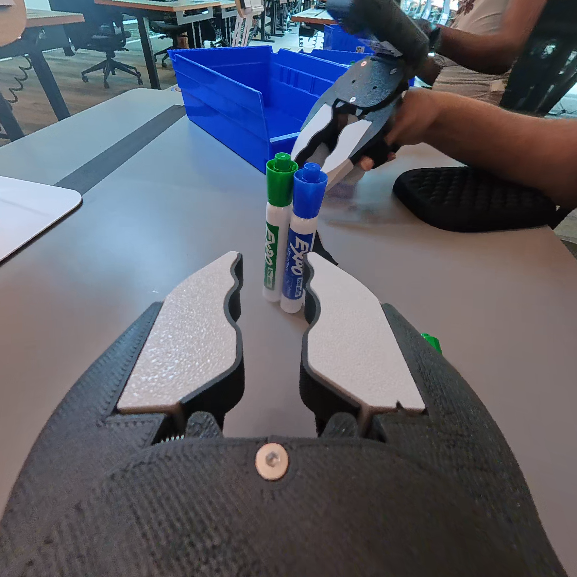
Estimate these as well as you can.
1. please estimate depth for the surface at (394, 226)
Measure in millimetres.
323
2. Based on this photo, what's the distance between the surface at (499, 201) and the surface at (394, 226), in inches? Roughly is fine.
5
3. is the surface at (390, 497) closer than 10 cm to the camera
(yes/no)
yes
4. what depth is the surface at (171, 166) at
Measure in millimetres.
374
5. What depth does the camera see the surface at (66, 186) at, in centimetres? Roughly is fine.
32
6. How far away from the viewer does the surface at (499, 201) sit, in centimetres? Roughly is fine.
34
